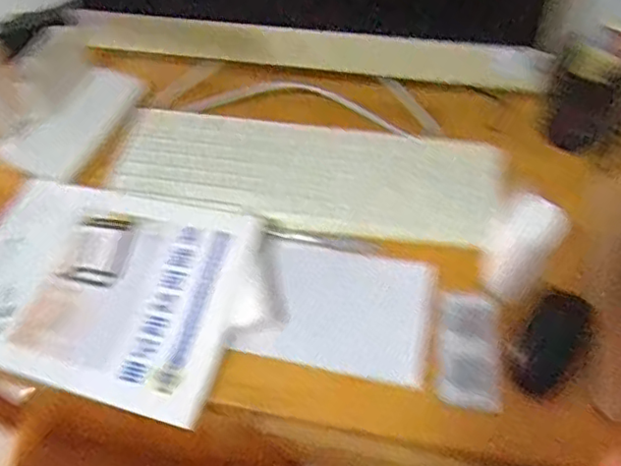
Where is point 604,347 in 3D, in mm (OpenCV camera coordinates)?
(259, 101, 529)

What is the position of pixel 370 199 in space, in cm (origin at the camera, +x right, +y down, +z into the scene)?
(6.3, -3.5, 62.2)

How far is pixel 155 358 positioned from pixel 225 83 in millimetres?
341

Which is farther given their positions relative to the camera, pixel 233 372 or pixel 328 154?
pixel 328 154

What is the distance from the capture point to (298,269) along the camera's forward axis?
590 millimetres

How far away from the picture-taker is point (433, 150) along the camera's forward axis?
648 mm

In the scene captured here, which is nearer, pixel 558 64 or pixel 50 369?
pixel 50 369

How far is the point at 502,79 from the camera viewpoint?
65.4cm

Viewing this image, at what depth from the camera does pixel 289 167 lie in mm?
635

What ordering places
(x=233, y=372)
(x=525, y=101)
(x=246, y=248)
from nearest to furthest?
(x=233, y=372) → (x=246, y=248) → (x=525, y=101)

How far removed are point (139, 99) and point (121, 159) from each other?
0.289 feet

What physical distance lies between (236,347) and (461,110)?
367 millimetres

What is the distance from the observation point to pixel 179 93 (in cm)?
71.6

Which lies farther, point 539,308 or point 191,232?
point 191,232

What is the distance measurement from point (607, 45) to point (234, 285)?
1.452ft

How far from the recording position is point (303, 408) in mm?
531

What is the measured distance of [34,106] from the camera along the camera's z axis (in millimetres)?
689

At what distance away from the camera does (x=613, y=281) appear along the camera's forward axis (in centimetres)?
54.4

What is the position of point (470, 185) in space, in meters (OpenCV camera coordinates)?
(0.165, -0.049, 0.618)

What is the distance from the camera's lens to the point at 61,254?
2.030 feet

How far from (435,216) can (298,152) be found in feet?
0.530

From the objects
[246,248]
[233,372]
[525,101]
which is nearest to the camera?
[233,372]

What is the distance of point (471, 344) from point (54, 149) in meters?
0.507
